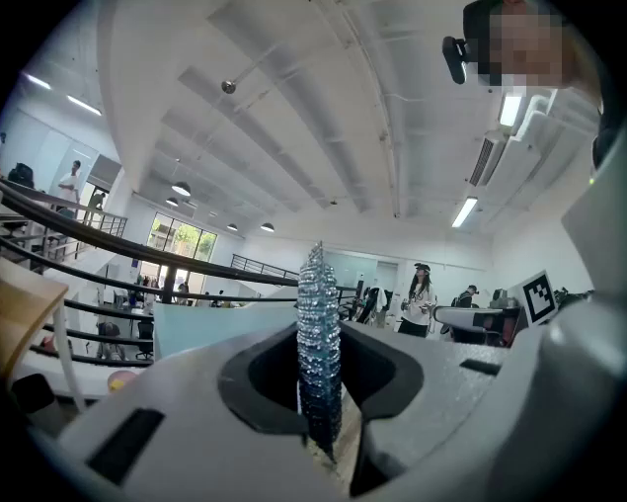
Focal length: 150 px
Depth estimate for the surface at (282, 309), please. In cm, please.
137
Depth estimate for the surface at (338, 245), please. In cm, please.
542
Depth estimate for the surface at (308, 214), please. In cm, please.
618
